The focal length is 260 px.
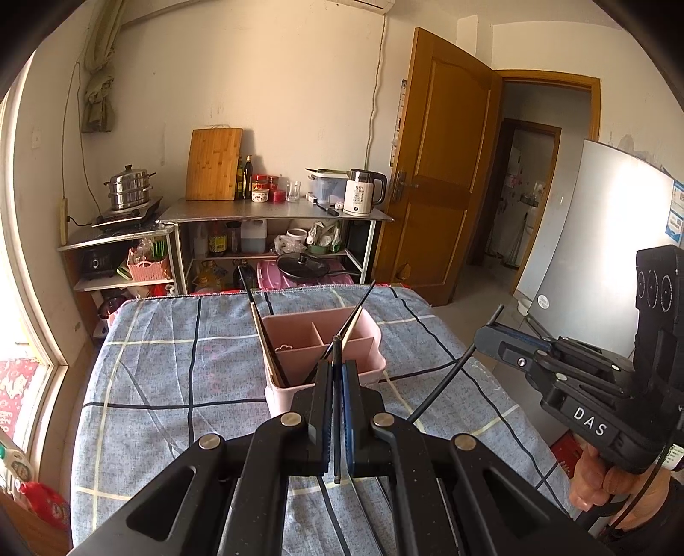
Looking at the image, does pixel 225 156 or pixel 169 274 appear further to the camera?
pixel 225 156

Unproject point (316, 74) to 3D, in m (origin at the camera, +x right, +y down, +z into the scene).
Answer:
(-0.138, -1.367, 1.153)

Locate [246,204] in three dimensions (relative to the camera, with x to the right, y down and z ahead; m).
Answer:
(-0.509, -0.523, 1.312)

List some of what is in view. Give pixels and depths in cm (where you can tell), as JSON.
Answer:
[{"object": "pink divided utensil holder", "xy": [364, 329], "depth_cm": 36.7}, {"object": "table", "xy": [171, 385], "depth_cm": 34.7}, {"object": "wooden door", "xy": [436, 163], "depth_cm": 135.9}, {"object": "black chopstick", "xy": [337, 411]}]

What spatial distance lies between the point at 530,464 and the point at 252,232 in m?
1.59

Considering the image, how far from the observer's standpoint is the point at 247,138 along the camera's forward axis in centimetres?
127.2

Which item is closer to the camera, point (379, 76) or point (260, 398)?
point (260, 398)

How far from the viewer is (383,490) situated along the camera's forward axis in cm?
26.9

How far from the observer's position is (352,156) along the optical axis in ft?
5.04

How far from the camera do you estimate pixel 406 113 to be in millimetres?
1137

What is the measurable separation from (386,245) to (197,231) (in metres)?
1.14

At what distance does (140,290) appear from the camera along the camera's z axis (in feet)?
4.11

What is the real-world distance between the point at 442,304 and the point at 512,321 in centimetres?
78.8

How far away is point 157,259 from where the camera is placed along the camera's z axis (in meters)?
1.05

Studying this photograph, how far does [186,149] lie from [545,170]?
3.89 m

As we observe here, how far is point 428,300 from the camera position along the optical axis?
6.500 feet

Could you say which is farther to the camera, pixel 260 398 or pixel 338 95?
pixel 338 95

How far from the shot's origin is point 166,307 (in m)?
0.50
